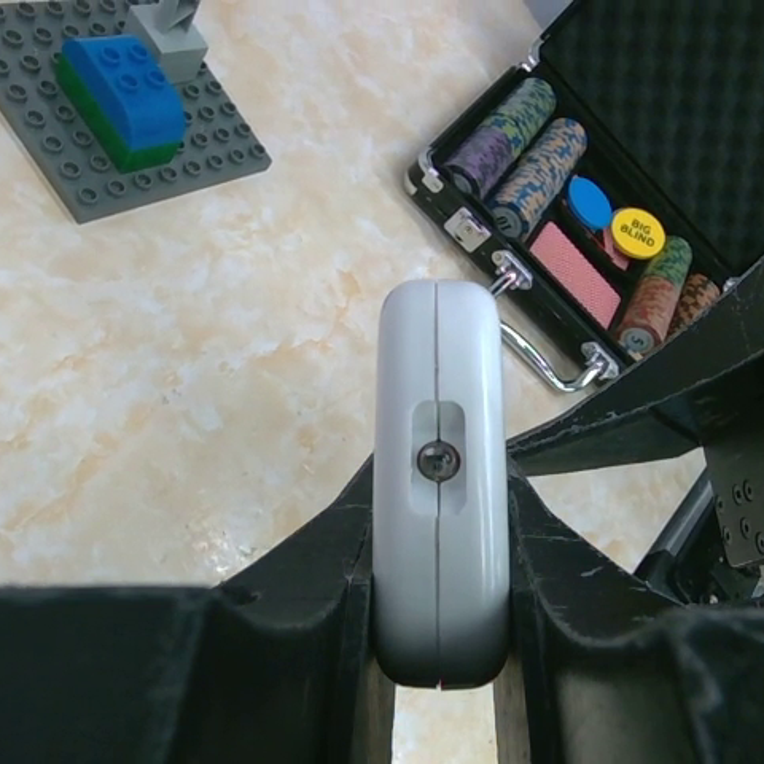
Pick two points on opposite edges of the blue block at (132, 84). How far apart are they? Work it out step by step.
Real span: about 3.6 cm
Endpoints: (100, 107), (158, 67)
Apparent span = sqrt((158 - 100)^2 + (107 - 67)^2) = 70 px
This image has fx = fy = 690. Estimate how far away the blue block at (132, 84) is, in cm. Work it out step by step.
Depth = focal length * real span / apparent span = 690 * 3.6 / 70 = 35.5 cm
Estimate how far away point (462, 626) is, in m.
0.081
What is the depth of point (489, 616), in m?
0.082
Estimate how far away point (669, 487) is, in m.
0.555
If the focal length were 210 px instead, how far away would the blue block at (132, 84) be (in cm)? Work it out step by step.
Depth = focal length * real span / apparent span = 210 * 3.6 / 70 = 10.8 cm
